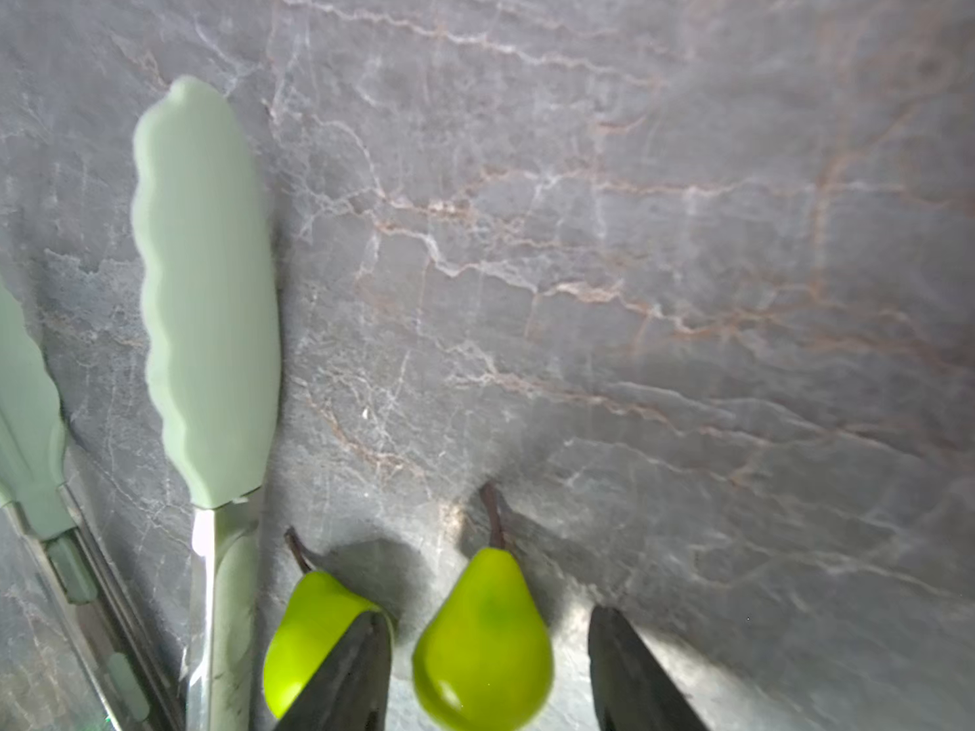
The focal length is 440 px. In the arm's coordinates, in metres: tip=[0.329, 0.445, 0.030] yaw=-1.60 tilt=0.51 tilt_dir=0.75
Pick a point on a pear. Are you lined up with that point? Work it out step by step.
Pear: pixel (484, 648)
Where the gripper would land: (491, 633)
Offset right in the picture ≈ 0.001 m
Offset up in the picture ≈ 0.001 m
Picture right, in the arm's axes = (cos(yaw), sin(yaw)) = (cos(-1.60), sin(-1.60)) = (-0.029, -1.000)
Picture up, in the arm's axes = (-sin(yaw), cos(yaw)) = (1.000, -0.029)
Move = offset right · picture right + offset up · picture up = 0.001 · (-0.029, -1.000) + 0.001 · (1.000, -0.029) = (0.001, -0.001) m
Target = tip + move = (0.329, 0.445) + (0.001, -0.001) = (0.330, 0.444) m
Length of the move = √(0.001² + (-0.001)²) = 0.001 m
Lined up (within 0.02 m)? 0.001 < 0.02, so yes
